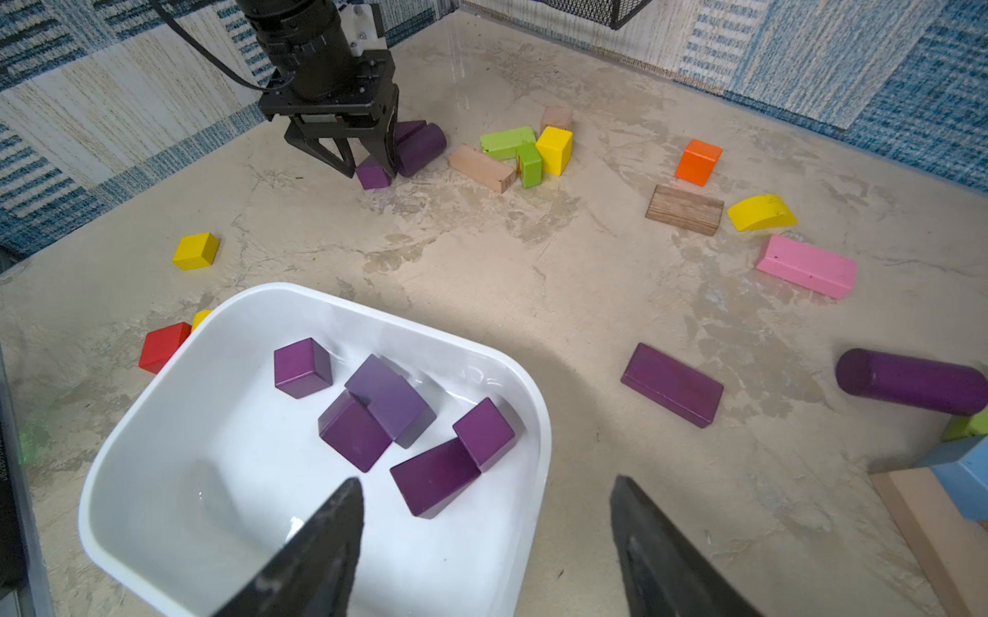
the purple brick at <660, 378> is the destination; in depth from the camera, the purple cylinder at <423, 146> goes closer
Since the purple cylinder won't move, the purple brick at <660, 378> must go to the left in the image to meet it.
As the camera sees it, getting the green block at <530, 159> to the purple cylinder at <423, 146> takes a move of 11.2 centimeters left, 2.6 centimeters up and 3.2 centimeters forward.
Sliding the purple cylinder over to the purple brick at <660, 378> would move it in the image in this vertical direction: down.
